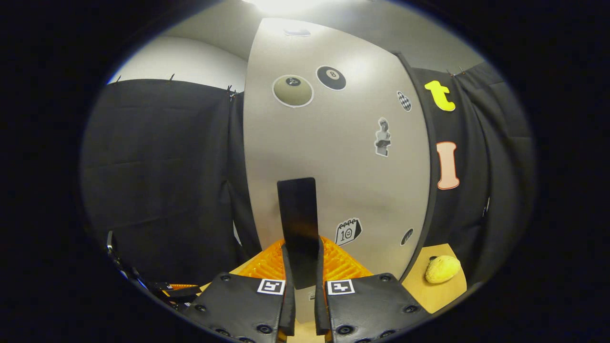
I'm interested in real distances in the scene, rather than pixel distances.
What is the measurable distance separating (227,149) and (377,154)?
2.242ft

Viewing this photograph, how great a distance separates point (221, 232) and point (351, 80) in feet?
2.471

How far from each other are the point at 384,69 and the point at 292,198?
0.320 m

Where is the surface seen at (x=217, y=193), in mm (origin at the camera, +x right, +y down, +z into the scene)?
(-391, 93, 591)

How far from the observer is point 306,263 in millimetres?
123

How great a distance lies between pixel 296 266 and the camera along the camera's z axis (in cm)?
12.0

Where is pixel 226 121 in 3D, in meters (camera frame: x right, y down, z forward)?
(-0.409, -0.316, 0.666)

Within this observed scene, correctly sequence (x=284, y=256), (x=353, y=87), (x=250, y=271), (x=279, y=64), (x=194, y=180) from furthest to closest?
(x=194, y=180)
(x=353, y=87)
(x=279, y=64)
(x=284, y=256)
(x=250, y=271)

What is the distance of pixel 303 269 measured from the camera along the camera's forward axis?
0.121 meters

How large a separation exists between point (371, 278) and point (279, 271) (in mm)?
65

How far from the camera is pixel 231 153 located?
2.176 ft

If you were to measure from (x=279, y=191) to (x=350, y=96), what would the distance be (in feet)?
0.539

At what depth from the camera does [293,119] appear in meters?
0.147

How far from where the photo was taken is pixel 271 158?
0.141 meters

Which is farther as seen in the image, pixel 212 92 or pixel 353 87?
pixel 212 92

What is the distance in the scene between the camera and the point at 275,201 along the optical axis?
0.143m

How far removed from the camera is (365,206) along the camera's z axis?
0.191 meters

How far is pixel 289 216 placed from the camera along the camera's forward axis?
0.401ft

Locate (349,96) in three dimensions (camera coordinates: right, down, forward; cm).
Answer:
(5.8, -11.9, 17.2)

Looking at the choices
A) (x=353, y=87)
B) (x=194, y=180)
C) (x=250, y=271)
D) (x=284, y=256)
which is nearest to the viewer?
(x=250, y=271)

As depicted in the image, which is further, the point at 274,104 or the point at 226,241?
the point at 226,241

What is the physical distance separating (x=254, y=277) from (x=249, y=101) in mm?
172
